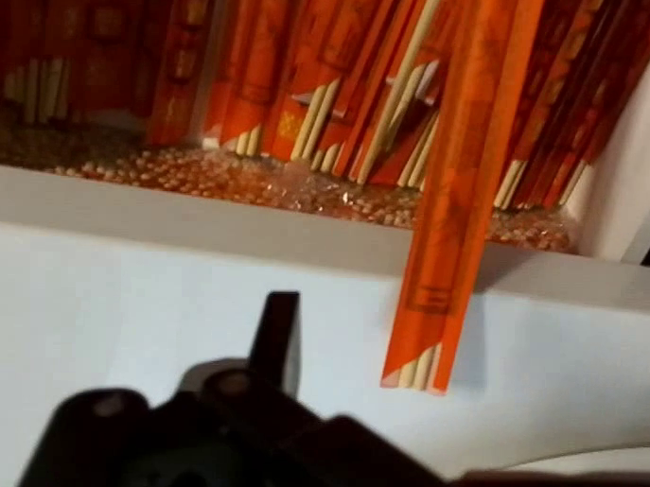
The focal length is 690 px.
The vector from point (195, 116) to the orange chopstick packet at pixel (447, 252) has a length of seventeen centimetres.
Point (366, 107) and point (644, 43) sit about fourteen centimetres from each other.
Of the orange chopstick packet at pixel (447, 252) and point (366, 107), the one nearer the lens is the orange chopstick packet at pixel (447, 252).
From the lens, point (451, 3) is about thirty-two centimetres away.
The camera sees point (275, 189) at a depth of thirty-six centimetres.
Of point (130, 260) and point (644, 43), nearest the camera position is point (130, 260).
